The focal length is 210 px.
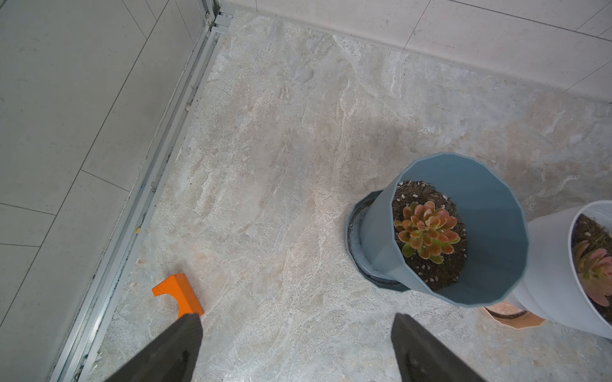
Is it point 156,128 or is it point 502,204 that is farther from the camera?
point 156,128

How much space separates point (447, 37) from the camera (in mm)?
398

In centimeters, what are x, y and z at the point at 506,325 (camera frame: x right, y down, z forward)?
(28.8, 16.1, 29.3)

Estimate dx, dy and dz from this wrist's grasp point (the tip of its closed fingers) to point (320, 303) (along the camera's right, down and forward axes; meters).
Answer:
(0.032, 0.084, 0.200)

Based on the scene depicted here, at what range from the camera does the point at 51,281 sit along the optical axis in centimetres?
26.6

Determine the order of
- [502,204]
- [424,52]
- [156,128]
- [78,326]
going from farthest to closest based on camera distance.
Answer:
[424,52] > [156,128] > [78,326] > [502,204]

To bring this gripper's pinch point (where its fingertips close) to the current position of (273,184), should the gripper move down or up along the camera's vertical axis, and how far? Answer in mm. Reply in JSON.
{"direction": "up", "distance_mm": 73}

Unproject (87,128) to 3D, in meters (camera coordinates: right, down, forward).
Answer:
(-0.267, -0.087, 0.271)

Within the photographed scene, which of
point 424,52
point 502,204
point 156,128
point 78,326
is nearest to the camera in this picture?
point 502,204

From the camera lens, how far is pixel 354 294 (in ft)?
0.99

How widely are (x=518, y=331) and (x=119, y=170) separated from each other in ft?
2.07

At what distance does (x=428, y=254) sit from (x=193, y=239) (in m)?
0.30

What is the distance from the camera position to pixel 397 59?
408mm

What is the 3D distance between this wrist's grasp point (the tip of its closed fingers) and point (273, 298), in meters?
0.21

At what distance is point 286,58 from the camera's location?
0.39m

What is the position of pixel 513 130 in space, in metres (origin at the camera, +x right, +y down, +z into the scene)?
(0.392, -0.120, 0.387)

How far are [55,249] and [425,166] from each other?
0.45 meters

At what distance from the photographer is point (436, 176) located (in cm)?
25.7

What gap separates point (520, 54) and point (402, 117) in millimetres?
255

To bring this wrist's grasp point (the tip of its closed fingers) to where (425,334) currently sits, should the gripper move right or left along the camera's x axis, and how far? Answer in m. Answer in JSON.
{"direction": "right", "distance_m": 0.047}

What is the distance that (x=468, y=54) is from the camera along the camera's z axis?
41.3 cm

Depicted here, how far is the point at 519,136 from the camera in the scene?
1.263 feet

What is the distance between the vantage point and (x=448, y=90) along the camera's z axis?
0.40 metres

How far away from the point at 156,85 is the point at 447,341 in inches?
22.86

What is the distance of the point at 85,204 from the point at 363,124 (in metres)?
0.43

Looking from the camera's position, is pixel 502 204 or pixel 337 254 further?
pixel 337 254
